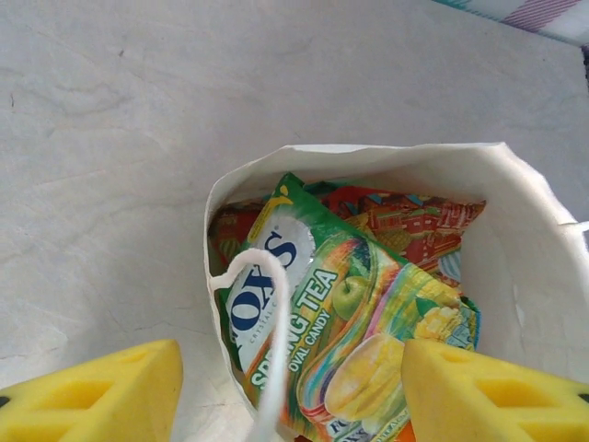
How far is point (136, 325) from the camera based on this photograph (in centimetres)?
34.5

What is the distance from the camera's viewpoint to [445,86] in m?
0.54

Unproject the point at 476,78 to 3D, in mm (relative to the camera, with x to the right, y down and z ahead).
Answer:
(298, -228, 570)

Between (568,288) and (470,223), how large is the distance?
0.212 feet

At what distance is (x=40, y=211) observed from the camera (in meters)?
0.33

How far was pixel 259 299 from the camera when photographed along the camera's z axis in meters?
0.19

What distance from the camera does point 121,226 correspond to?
35.4 centimetres

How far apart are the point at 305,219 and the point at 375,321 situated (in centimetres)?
6.3

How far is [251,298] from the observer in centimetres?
19.3

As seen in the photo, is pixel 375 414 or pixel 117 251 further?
pixel 117 251

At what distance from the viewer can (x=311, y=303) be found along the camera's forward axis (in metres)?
0.18

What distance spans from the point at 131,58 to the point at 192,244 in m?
0.21

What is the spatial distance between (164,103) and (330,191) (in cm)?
23.1

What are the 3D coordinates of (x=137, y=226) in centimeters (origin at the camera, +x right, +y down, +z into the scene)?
(-15.1, 0.4, 35.9)

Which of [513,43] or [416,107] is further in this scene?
[513,43]

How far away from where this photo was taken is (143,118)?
0.38m

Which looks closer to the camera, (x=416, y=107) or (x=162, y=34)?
(x=162, y=34)

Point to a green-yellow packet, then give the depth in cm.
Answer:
(354,322), 18.2 cm
